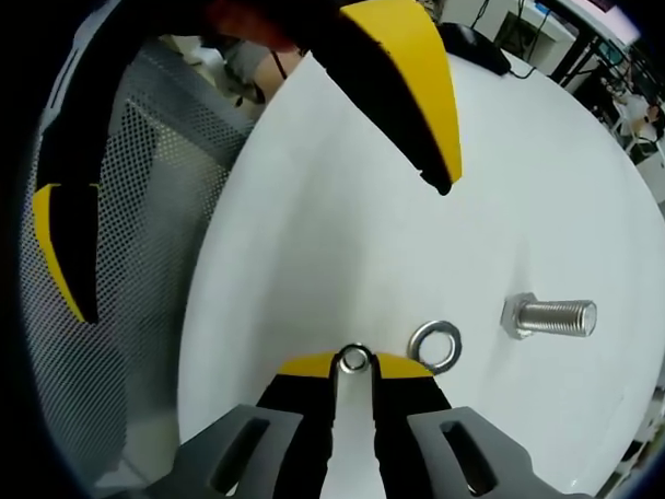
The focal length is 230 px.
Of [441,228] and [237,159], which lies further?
[237,159]

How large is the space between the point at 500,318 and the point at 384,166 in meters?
0.131

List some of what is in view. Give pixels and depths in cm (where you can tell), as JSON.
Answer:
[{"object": "upright bolt", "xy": [550, 317]}, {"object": "small washer", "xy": [356, 359], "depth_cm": 12.5}, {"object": "larger washer", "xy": [438, 345], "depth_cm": 12.2}]

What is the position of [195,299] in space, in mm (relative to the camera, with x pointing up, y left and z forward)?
(-34, 97, 141)

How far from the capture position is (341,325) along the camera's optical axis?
0.130m

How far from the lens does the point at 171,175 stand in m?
0.138

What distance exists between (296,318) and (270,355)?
0.030 m

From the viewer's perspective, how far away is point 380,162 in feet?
0.485

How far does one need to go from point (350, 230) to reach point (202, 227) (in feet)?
0.375

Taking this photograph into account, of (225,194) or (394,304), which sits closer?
(394,304)

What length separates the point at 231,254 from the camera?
0.144m

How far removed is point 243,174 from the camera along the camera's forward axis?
156mm

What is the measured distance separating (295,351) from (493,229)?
154 mm

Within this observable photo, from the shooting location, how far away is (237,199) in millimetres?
152

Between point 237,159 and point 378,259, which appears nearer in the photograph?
point 378,259

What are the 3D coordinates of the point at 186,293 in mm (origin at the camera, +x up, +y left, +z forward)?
(-34, 116, 156)

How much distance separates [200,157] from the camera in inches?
6.00

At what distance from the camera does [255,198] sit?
5.93 inches
